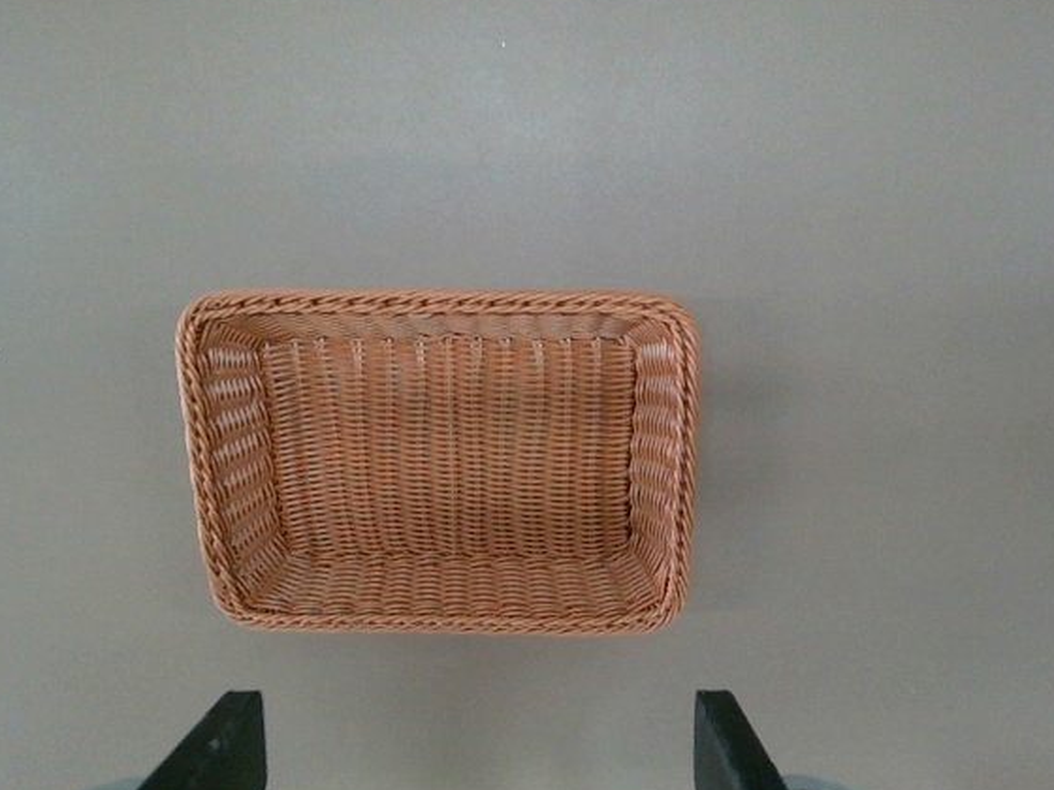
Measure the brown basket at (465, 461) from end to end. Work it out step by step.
Real span ≈ 33.7 cm
Opposite edges: (191, 462), (693, 462)
Span in the image = 693 − 191 = 502 px
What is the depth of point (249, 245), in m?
0.52
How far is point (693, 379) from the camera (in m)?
0.47
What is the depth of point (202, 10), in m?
0.48
